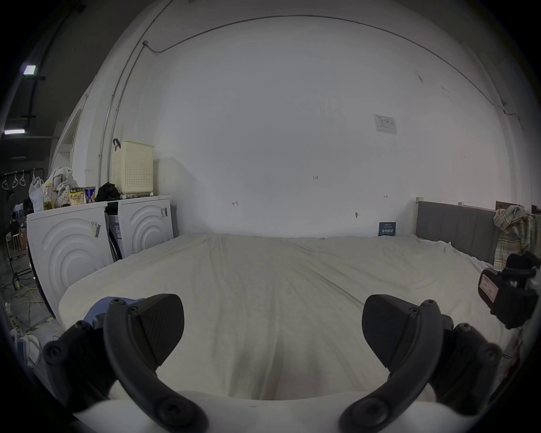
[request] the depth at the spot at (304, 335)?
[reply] Maybe 12.3 inches.
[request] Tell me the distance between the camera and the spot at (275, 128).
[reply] It's roughly 45.3 inches from the lens.
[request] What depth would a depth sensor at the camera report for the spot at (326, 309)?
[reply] I'd say 15.7 inches.
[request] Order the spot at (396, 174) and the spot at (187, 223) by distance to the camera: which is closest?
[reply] The spot at (396, 174), it seems.
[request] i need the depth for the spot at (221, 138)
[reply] Estimated at 48.0 inches.
